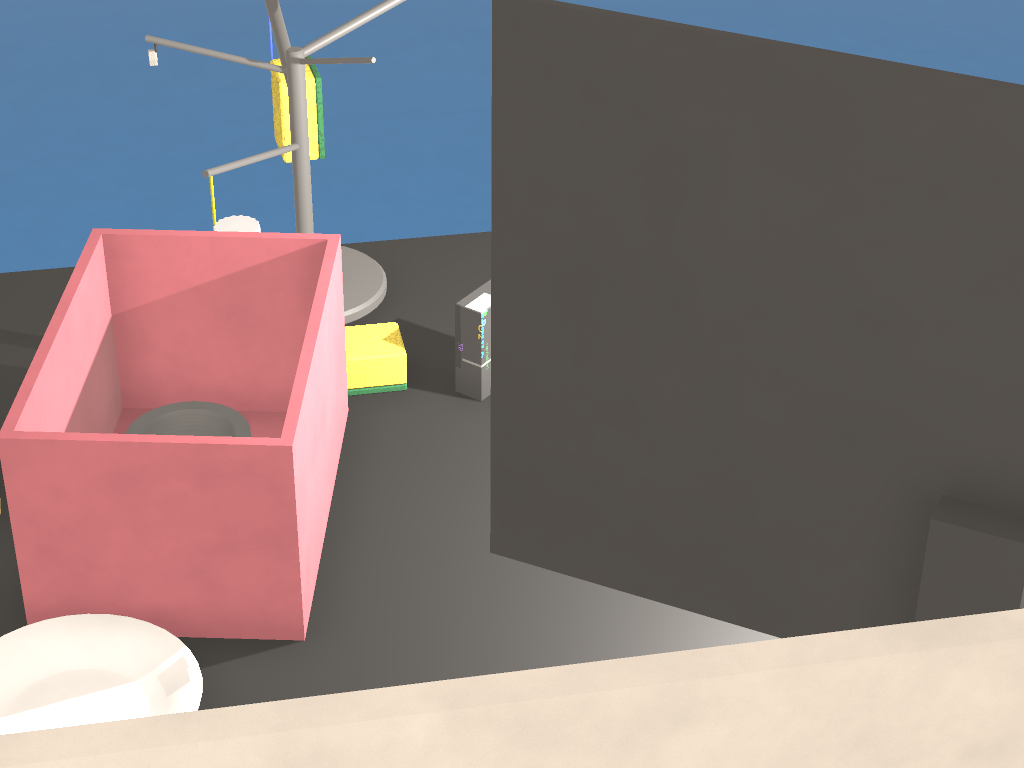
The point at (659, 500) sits 116 centimetres from the camera.
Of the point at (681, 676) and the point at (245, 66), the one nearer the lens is the point at (681, 676).
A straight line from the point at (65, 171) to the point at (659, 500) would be 283 centimetres long.
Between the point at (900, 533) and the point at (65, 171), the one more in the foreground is the point at (900, 533).
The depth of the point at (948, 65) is 425 centimetres.
